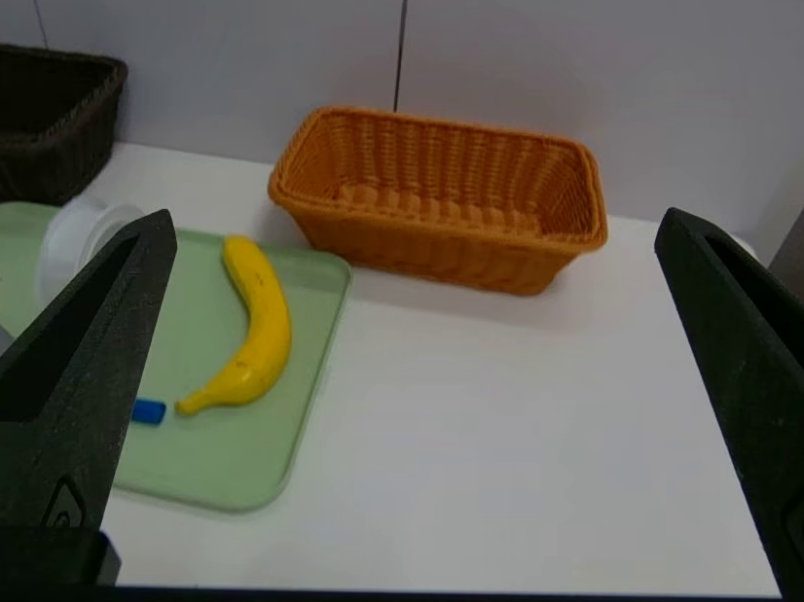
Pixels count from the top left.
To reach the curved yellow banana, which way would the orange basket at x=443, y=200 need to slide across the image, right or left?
left

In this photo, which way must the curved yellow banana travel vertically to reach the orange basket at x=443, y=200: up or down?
up

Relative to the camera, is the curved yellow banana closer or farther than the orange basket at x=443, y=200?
closer

